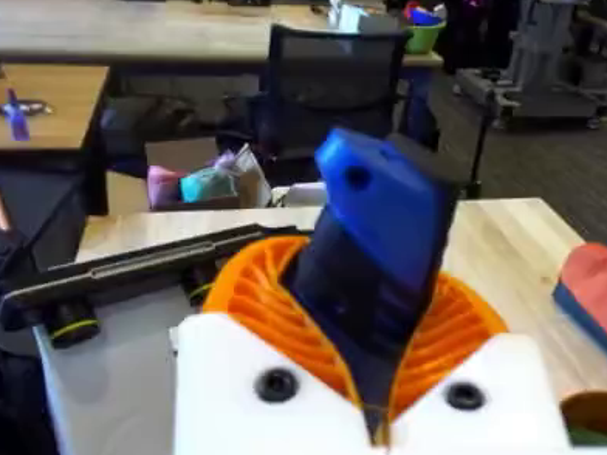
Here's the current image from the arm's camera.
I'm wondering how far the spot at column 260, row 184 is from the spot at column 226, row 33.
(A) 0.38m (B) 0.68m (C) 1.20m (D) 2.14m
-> C
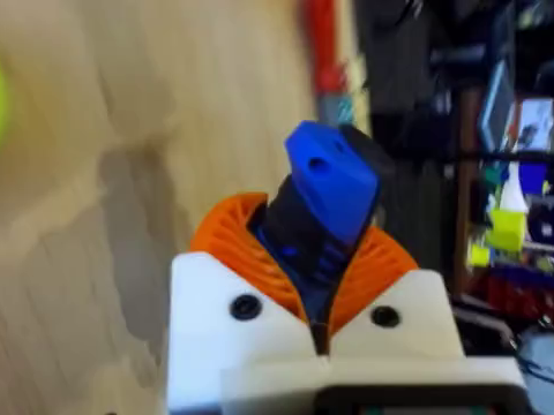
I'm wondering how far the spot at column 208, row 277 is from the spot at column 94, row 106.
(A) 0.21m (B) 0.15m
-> B
